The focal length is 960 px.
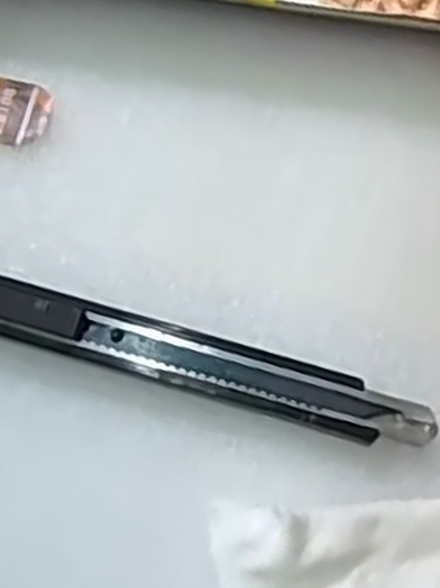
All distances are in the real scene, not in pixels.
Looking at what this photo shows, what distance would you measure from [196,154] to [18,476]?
0.097 m

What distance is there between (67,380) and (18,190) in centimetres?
5.5

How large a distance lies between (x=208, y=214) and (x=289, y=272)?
2.7 cm

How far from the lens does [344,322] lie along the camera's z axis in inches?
9.66

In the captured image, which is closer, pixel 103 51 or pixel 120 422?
pixel 120 422

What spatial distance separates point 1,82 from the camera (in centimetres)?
26.8

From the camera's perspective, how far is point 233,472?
23.1 cm

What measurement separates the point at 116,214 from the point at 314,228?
5.3 centimetres

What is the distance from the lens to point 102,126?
26.5cm

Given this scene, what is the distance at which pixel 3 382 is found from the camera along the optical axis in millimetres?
240

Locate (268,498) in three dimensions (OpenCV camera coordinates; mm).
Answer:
(12, 49, 227)

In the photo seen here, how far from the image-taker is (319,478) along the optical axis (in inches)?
9.07

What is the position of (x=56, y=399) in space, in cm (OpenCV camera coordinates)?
(-4.0, 2.6, 23.9)

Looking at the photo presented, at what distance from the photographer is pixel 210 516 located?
22.6 cm

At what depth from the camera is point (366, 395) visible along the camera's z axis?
0.764 ft

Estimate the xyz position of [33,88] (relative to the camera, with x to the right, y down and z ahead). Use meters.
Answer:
(-0.052, -0.058, 0.269)

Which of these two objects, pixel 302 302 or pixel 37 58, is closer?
pixel 302 302

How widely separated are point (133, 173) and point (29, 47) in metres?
0.051

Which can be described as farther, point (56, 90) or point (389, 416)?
point (56, 90)

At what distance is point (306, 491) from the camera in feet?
0.751

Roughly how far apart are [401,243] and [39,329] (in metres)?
0.098
